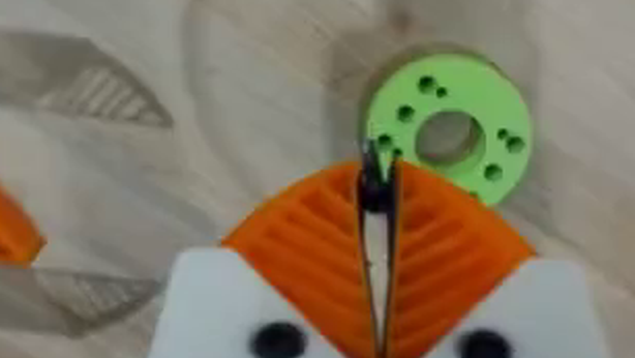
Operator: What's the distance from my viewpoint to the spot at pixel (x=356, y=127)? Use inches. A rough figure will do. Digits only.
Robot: 16
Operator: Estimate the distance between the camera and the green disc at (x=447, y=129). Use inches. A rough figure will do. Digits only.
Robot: 16
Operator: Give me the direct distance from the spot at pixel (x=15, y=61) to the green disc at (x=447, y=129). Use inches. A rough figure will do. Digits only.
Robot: 9
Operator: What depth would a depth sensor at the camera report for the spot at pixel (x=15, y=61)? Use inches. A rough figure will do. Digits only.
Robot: 16
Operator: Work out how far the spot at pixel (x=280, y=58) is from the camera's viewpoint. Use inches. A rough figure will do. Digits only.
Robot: 16
